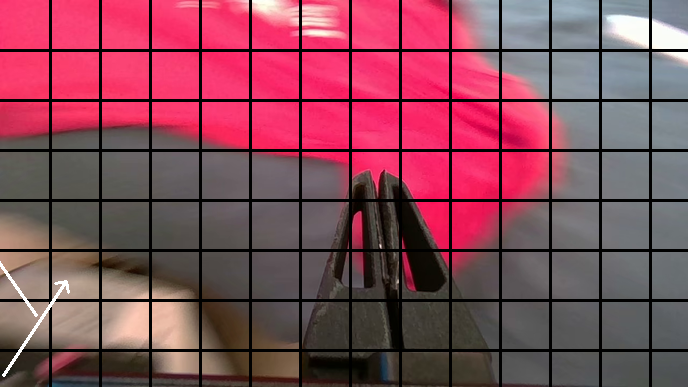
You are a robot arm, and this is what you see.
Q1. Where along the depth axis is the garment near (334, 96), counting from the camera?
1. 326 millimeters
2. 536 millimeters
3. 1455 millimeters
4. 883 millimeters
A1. 1. 326 millimeters

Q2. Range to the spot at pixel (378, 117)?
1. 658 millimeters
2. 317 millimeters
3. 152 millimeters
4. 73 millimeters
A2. 2. 317 millimeters

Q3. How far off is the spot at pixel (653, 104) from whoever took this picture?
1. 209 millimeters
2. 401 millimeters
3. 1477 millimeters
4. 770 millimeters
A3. 2. 401 millimeters

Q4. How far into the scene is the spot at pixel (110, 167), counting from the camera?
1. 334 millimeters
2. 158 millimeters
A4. 1. 334 millimeters

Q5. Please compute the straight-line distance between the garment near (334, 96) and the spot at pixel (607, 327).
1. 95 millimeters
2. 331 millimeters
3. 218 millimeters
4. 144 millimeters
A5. 2. 331 millimeters

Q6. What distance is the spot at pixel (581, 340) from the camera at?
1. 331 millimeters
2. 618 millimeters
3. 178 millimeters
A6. 1. 331 millimeters

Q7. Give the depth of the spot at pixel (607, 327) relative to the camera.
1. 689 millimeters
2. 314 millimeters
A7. 2. 314 millimeters

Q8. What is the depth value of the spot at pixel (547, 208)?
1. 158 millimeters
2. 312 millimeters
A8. 2. 312 millimeters

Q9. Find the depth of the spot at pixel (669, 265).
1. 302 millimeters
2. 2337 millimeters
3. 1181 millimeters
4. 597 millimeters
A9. 1. 302 millimeters

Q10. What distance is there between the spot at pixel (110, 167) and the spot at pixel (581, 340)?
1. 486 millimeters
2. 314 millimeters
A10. 1. 486 millimeters

